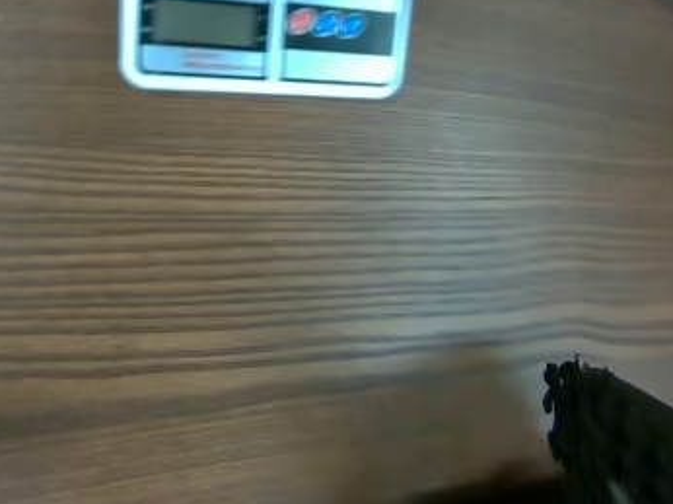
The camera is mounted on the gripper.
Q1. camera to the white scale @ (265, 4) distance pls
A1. around 317 millimetres

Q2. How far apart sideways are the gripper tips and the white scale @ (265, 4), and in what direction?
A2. 4 millimetres left

